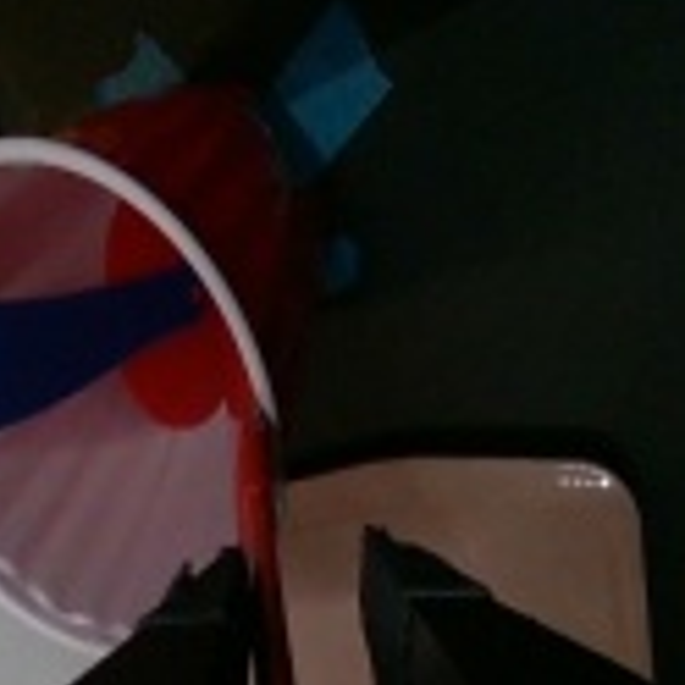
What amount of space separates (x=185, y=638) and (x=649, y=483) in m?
0.210

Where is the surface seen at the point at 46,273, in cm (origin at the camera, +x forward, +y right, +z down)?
(21.6, -7.5, -1.3)

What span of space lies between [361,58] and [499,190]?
0.049 meters

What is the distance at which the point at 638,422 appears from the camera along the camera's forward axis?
27.4 centimetres

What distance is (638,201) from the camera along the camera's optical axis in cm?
25.3

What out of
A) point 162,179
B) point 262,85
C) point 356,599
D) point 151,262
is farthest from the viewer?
point 356,599

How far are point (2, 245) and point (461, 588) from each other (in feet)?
0.439

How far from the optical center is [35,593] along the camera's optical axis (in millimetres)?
205

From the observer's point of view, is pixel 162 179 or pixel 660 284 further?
pixel 660 284

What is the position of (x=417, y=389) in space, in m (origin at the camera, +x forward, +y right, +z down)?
(0.288, 0.024, 0.012)

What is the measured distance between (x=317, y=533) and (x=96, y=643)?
0.383 ft

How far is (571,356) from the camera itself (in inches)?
10.73

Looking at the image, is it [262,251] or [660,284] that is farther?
[660,284]

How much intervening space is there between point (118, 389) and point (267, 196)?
0.062 metres

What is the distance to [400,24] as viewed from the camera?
25.3 centimetres

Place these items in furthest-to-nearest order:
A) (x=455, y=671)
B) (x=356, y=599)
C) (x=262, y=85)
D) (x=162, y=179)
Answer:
(x=356, y=599), (x=262, y=85), (x=162, y=179), (x=455, y=671)

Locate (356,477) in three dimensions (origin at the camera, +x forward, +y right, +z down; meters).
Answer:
(0.297, 0.004, 0.035)

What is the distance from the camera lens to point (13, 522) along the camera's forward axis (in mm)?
209

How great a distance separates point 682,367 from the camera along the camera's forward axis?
0.871 ft

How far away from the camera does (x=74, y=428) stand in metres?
0.229

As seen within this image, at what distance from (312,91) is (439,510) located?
0.111 metres

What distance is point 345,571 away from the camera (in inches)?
12.30
